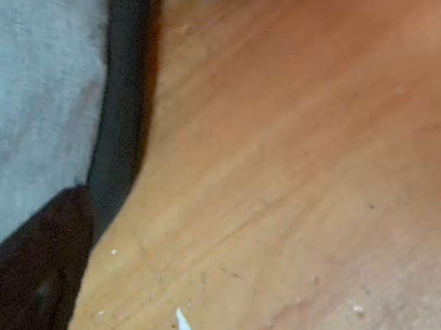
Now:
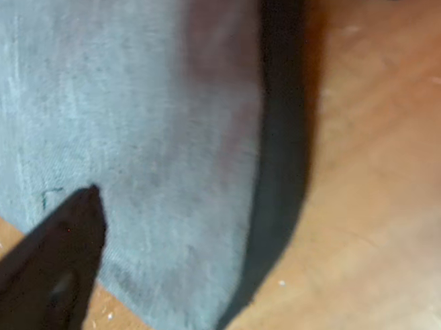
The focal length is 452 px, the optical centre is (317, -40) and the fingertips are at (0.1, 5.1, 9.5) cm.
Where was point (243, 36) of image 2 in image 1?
[96, 24]
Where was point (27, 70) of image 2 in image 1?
out of view
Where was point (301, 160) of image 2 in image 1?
[139, 134]
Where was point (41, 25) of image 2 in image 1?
out of view
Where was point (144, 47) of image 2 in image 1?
[10, 36]
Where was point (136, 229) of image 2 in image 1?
out of view
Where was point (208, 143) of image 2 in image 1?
[58, 117]
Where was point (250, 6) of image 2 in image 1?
[104, 1]
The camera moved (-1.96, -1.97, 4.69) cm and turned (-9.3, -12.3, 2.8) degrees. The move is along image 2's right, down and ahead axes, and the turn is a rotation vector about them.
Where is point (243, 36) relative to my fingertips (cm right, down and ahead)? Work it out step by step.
Match in image 1: (96, 24)
Lens distortion: small
With the camera's turn undone = (96, 24) rotated by (9.3, 12.3, -2.8) degrees = (209, -44)
Parallax in y = -44 - 36 = -80 px
Pixels from centre = -44 - (-40) = -4 px
Depth = (focal length * move down - pixels from centre * move ahead) / parallax = (452 * (-1.97) - (-4) * 4.69) / (-80) = (-890.44 - (-18.76)) / (-80) = -871.68 / (-80) = 10.9 cm
Right of the camera = (x - centre x) * depth / focal length = (243 - 317) * 10.9 / 452 = -1.8 cm
Down from the camera = (y - centre y) * depth / focal length = (36 - (-40)) * 10.9 / 452 = 1.8 cm
Offset = (right, down, depth) - fingertips = (-1.8, 1.8, 10.9) - (0.1, 5.1, 9.5) = (-1.9, -3.3, 1.4) cm
Between the fingers? no
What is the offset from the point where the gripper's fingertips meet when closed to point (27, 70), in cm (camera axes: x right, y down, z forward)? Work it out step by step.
Match in image 1: out of view, so can't triangulate
Depth by eye: about 13.8 cm
Right of the camera: about -8.9 cm
Down from the camera: about 3.1 cm
Offset = (right, down, depth) - fingertips = (-8.9, 3.1, 13.8) - (0.1, 5.1, 9.5) = (-9.0, -2.0, 4.3) cm
Between the fingers? no
